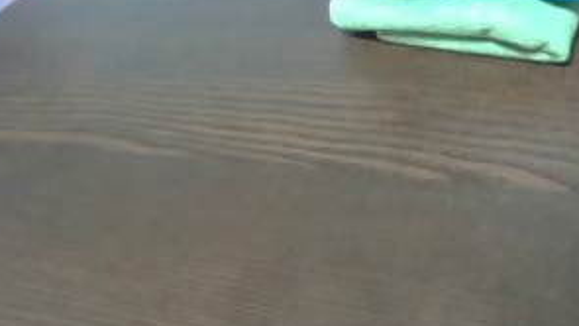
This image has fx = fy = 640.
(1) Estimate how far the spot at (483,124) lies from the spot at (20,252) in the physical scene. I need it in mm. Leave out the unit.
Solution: 257
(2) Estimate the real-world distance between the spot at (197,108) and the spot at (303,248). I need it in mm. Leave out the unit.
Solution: 150
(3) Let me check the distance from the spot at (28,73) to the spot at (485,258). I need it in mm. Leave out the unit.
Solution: 381
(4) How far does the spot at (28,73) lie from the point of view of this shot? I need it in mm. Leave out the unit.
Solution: 517
